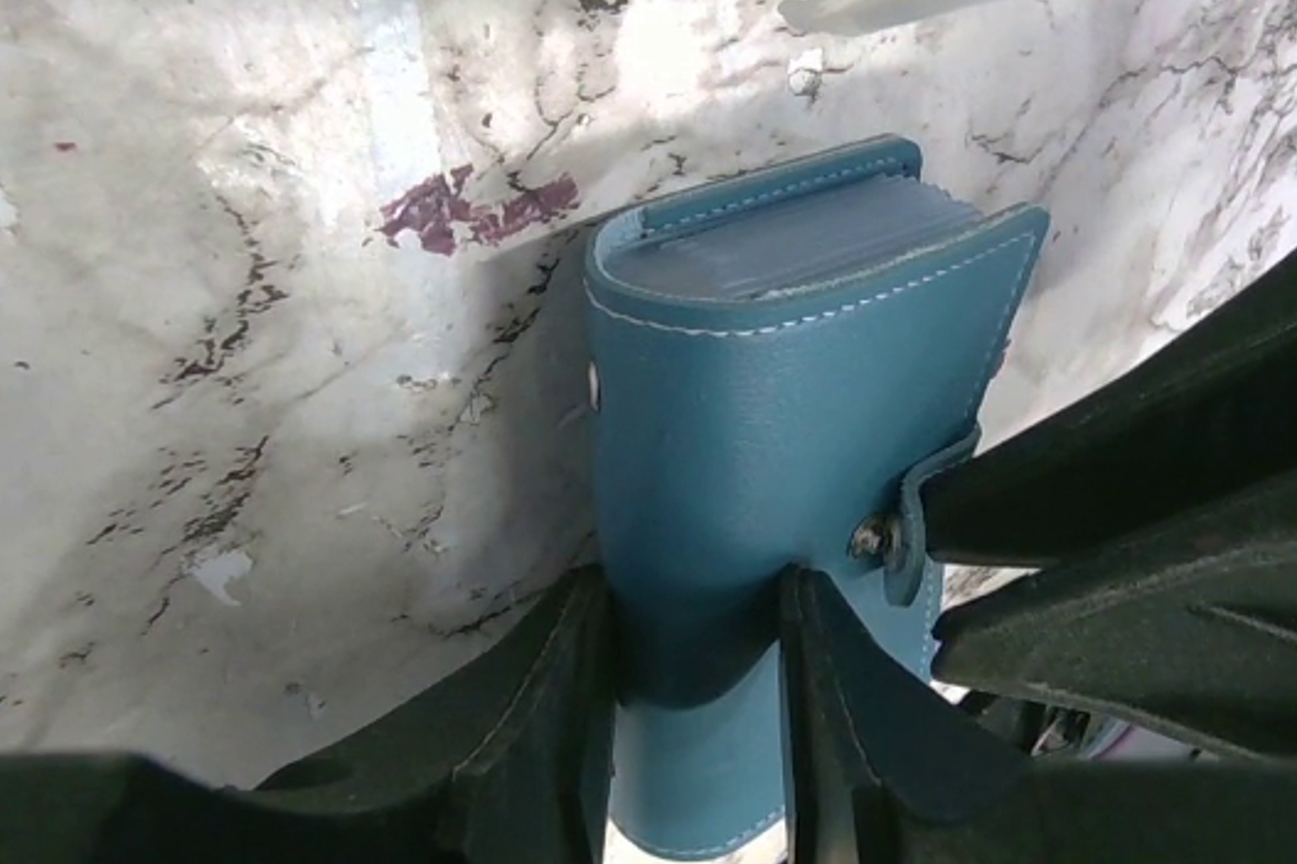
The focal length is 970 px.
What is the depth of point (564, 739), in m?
0.105
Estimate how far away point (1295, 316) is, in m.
0.138
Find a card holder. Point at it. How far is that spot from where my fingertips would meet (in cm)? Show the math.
Where the fingertips would meet: pixel (700, 592), depth ≈ 14.9 cm
Card holder: pixel (771, 422), depth ≈ 11.8 cm
Ahead = object depth - fingertip depth = 11.8 - 14.9 = -3.1 cm
Right of the fingertips ≈ 1.0 cm
Down from the fingertips ≈ -2.5 cm
Total distance = √(ahead² + right² + down²) = √((-3.1)² + 1.0² + (-2.5)²) = 4.1 cm
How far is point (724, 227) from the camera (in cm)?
13.2
